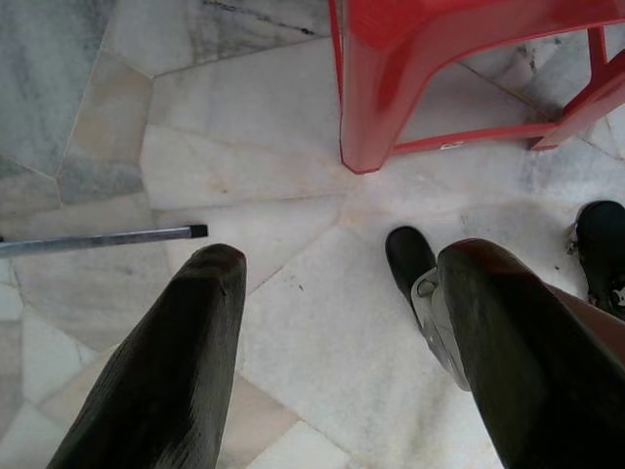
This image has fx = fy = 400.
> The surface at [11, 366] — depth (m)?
Its depth is about 0.780 m.
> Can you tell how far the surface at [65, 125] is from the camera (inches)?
28.3 in or so.
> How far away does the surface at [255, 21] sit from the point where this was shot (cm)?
It's roughly 65.4 cm from the lens.
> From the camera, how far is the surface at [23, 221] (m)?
Roughly 0.747 m.
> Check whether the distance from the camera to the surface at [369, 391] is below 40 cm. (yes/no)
no
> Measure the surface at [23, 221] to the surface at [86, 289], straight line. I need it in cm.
Roughly 18.0 cm in a straight line.
